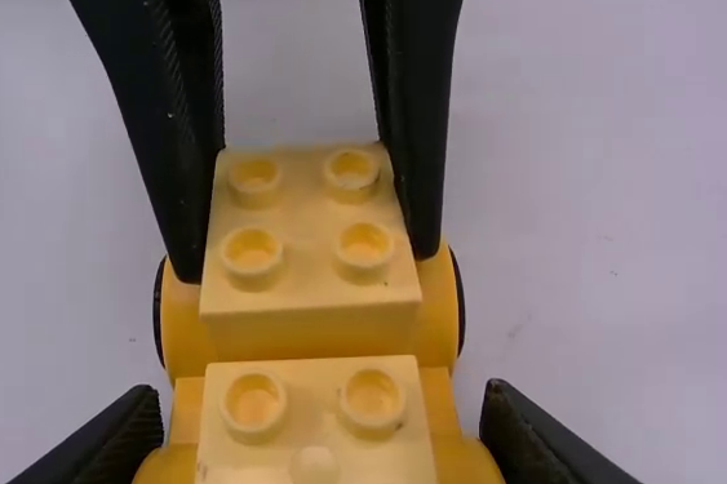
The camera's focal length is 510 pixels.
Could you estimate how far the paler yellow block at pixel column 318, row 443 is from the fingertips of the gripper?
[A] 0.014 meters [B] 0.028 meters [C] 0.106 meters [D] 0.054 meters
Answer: [B] 0.028 meters
